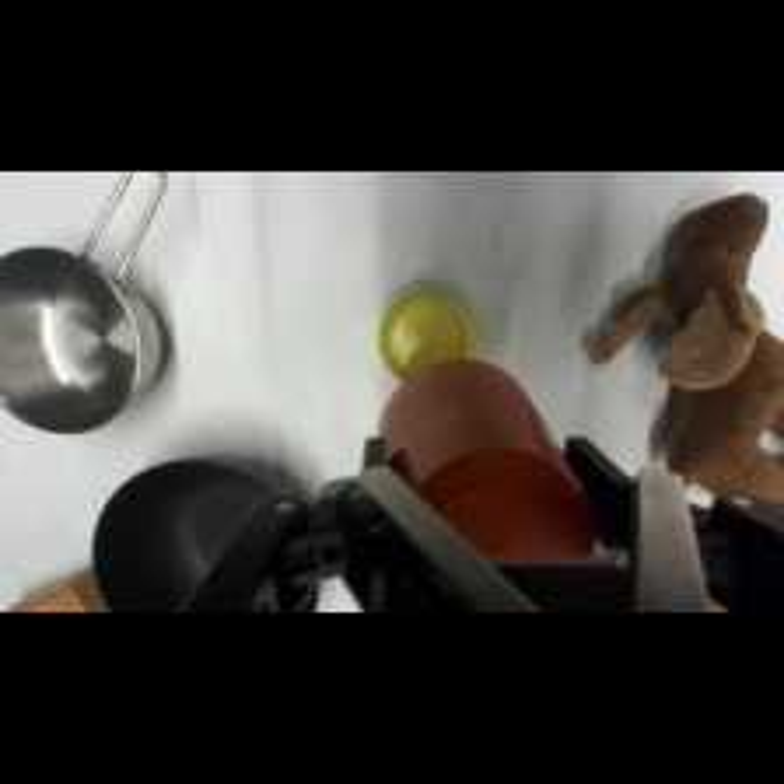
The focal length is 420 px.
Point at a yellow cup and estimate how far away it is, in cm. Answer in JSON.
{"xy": [428, 330], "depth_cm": 24.6}
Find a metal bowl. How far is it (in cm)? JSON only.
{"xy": [71, 337], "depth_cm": 35.2}
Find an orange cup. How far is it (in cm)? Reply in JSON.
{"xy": [491, 463], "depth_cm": 11.6}
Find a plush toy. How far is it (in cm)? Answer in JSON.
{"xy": [701, 334], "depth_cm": 25.5}
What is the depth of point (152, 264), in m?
0.34
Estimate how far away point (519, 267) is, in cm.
31.3
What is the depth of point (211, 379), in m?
0.35
